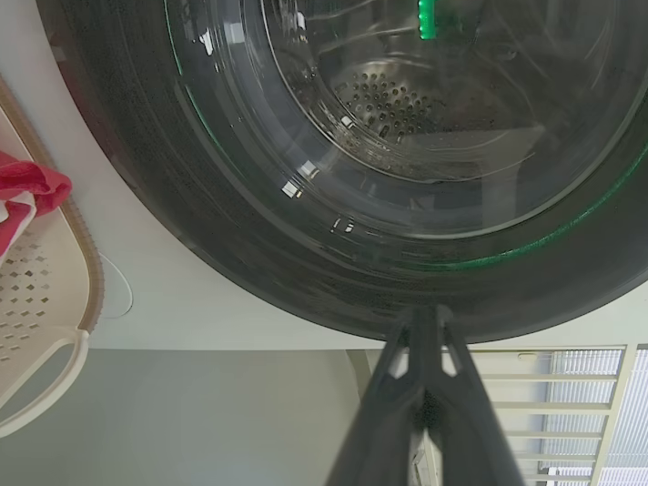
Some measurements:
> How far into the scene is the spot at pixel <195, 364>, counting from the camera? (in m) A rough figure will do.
0.85 meters.
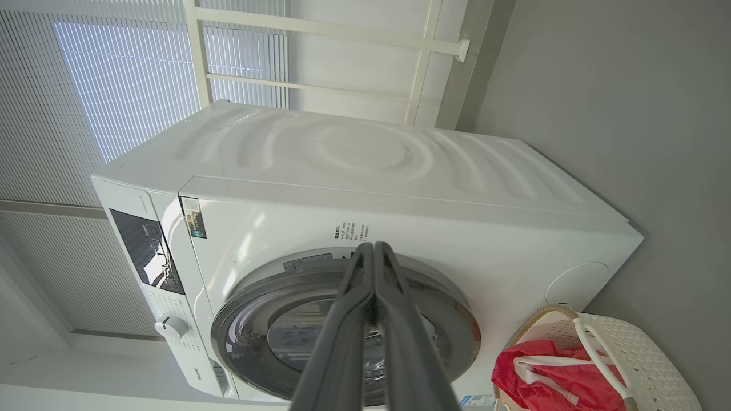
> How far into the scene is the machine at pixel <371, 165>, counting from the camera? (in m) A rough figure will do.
0.52 meters.
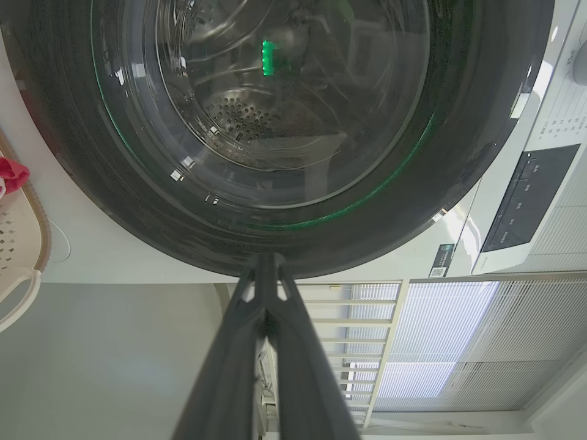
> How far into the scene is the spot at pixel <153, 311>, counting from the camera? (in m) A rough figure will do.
0.98 meters.
